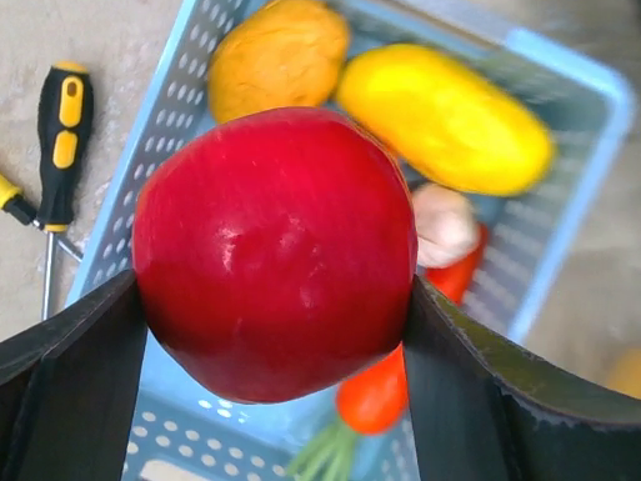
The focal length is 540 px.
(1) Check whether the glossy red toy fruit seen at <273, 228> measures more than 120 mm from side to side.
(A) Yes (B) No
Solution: B
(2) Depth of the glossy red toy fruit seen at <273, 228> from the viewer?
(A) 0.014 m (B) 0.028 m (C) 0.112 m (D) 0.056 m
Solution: C
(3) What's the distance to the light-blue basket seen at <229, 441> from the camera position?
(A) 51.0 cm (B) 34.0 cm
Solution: B
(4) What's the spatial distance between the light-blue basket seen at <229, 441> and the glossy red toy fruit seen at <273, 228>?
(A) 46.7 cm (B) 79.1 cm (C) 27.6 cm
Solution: C
